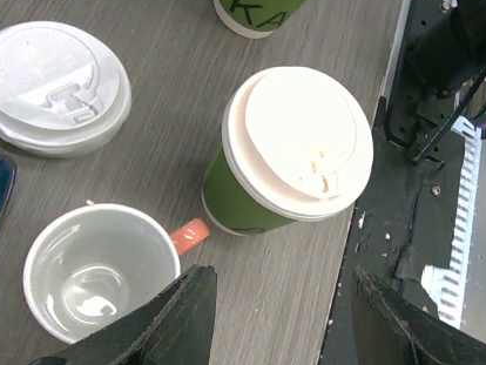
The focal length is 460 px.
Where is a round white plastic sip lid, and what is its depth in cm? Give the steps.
Location: (52, 93)
Opposite edges: (52, 22), (52, 155)
Apparent size = 155 − 22 = 133 px
True size ≈ 8.7 cm
Depth = focal length × true size / apparent size = 460 × 8.7 / 133 = 30.1 cm
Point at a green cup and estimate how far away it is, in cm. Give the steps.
Location: (248, 200)
Opposite edges: (265, 71), (298, 220)
Apparent size = √((298 − 265)² + (220 − 71)²) = 153 px
True size ≈ 8.1 cm
Depth = focal length × true size / apparent size = 460 × 8.1 / 153 = 24.4 cm
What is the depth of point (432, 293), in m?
0.402
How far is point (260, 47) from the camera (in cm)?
39.5
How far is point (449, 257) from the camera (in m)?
0.421
